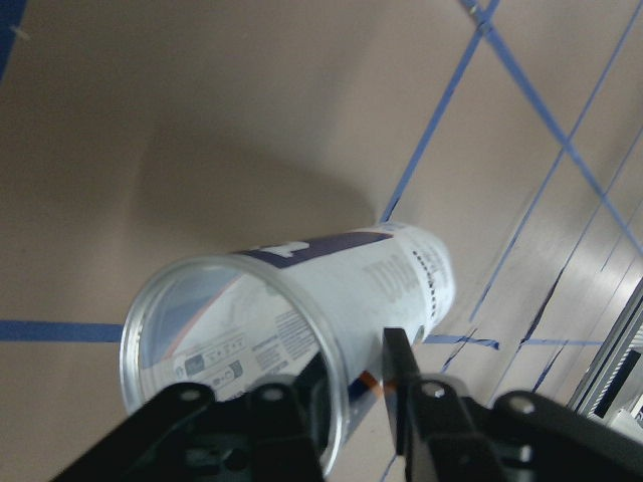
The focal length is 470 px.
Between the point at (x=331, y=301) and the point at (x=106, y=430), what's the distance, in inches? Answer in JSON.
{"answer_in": 6.4}
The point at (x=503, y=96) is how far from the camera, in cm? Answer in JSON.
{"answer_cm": 36.7}
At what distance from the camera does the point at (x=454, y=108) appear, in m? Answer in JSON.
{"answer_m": 0.329}
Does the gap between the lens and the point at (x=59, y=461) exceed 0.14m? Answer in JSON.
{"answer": true}
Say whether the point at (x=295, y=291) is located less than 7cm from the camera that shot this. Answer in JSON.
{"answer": false}
